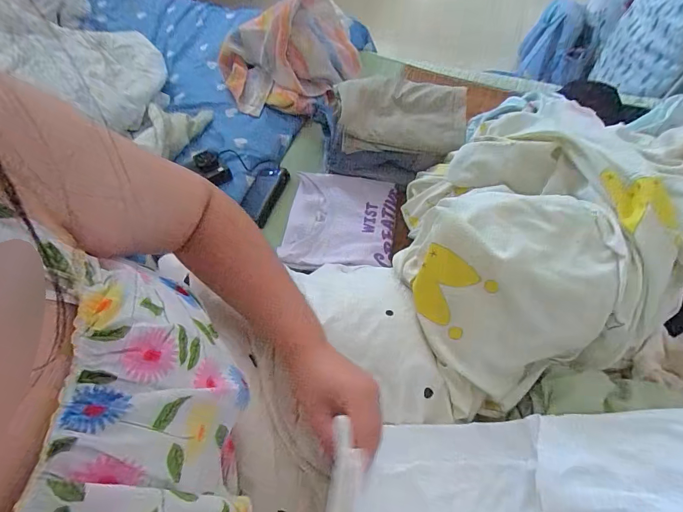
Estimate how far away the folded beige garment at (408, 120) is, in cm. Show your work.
Endpoints: (339, 115), (466, 119)
True size: about 26.1 cm
Size in the image = sqrt((466 - 339)^2 + (119 - 115)^2) = 127 px
Focal length: about 380 px
Distance from the camera = focal length * true size / size in the image = 380 * 26.1 / 127 = 78.1 cm
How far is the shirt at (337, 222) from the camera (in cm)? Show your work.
Endpoints: (287, 220), (395, 220)
True size: about 21.6 cm
Size in the image = 395 - 287 = 108 px
Distance from the camera = focal length * true size / size in the image = 380 * 21.6 / 108 = 76.0 cm
